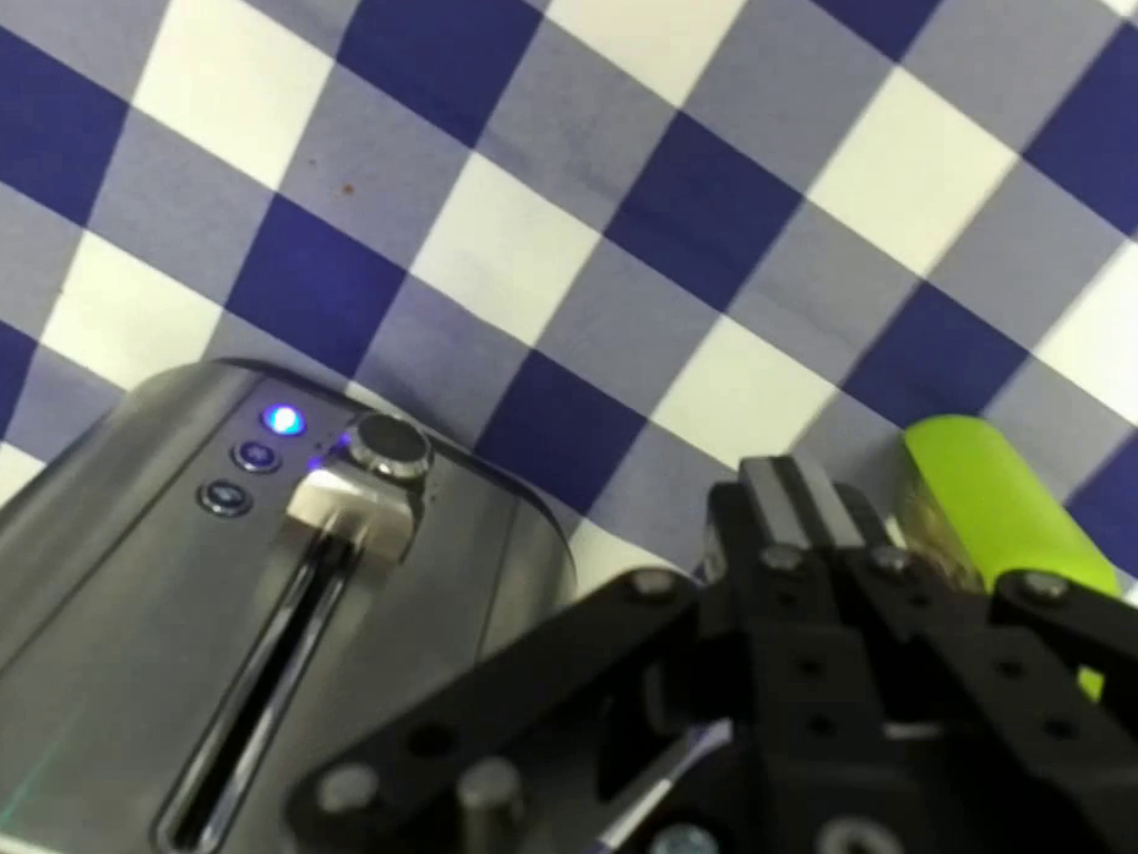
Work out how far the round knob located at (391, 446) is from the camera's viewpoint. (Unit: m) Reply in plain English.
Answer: The camera is 0.235 m from the round knob located at (391, 446).
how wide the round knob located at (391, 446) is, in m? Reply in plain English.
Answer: It measures about 0.022 m.
